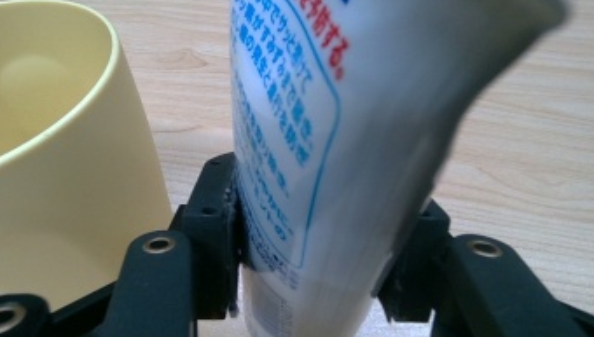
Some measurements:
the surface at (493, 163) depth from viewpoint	21.1 centimeters.
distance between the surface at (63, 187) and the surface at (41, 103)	7.8 centimeters.
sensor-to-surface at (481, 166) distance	21.0 centimeters.
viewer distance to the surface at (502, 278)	6.6 centimeters.
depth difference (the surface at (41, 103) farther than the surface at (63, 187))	5.5 centimeters.
